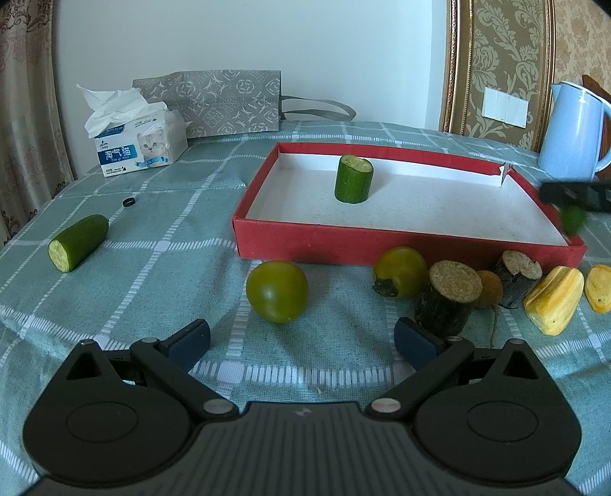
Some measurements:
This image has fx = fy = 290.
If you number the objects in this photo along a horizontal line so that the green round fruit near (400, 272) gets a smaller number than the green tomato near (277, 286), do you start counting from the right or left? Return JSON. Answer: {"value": "right"}
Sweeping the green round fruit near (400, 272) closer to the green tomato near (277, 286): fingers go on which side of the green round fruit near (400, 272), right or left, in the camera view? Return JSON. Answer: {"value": "right"}
